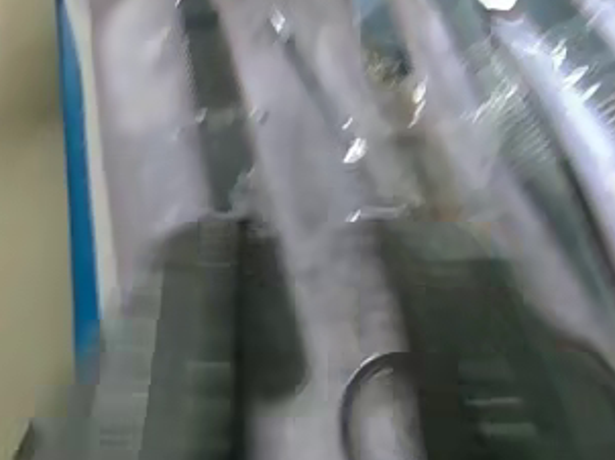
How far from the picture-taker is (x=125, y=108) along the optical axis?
155 mm

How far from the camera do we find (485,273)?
8.3cm

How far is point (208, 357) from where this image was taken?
0.217ft

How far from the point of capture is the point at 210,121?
6.05 inches

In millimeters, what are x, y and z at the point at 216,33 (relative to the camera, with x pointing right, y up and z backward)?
(-19, 42, -167)

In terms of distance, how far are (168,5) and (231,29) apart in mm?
15

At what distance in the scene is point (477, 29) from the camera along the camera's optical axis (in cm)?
16.5

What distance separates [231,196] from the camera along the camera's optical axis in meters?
0.144

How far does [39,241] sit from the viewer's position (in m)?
0.161

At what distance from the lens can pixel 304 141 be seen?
0.152 metres

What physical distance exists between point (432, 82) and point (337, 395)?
0.071m

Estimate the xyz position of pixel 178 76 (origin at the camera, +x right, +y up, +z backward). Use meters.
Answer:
(-0.026, 0.031, -0.160)

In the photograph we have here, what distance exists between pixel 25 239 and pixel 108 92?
3.5 centimetres

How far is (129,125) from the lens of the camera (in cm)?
15.3

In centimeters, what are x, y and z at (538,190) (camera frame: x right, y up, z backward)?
(3.9, 0.7, -13.9)
